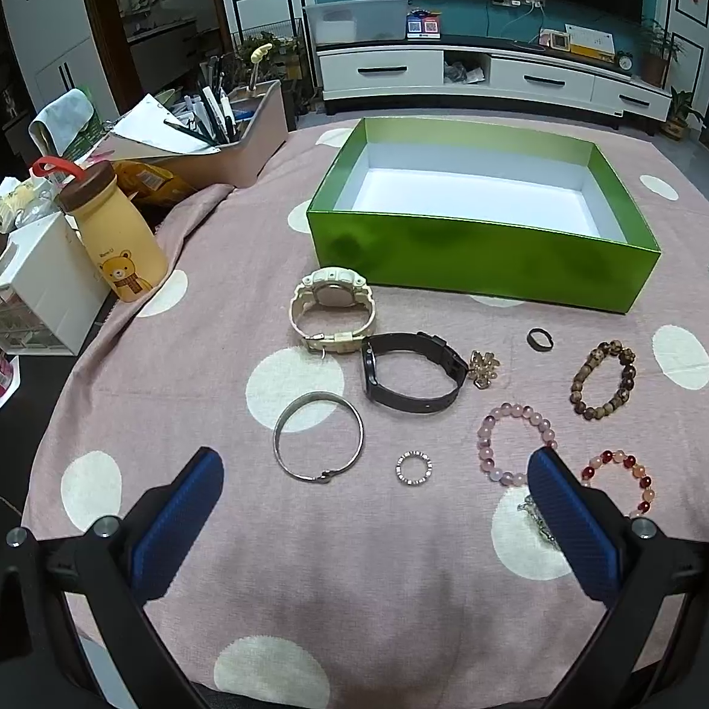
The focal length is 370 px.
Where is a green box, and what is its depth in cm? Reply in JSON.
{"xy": [441, 204], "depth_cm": 37.4}
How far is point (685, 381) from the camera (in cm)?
23.0
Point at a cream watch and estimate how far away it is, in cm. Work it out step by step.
Location: (335, 286)
Edges: (327, 350), (338, 267)
Apparent span = √((338 - 327)² + (350 - 267)²) = 84 px
Physical span ≈ 6.1 cm
Depth = focal length · physical span / apparent span = 370 · 6.1 / 84 = 26.9 cm
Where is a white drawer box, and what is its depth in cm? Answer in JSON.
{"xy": [542, 81], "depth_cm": 141.8}
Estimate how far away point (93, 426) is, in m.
0.25
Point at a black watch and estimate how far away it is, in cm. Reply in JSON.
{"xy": [422, 343], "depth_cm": 25.8}
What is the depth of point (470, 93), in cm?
154.1
